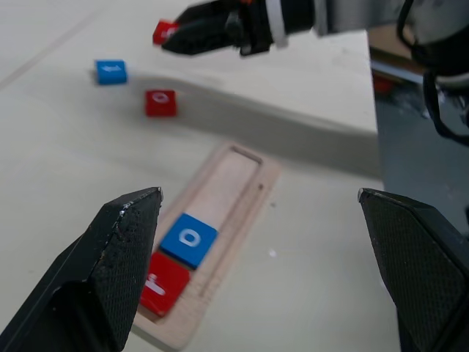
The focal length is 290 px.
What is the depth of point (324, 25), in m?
0.240
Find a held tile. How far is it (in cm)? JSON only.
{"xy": [164, 31], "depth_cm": 27.8}
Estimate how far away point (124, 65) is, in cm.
30.7
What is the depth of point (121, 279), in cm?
7.0
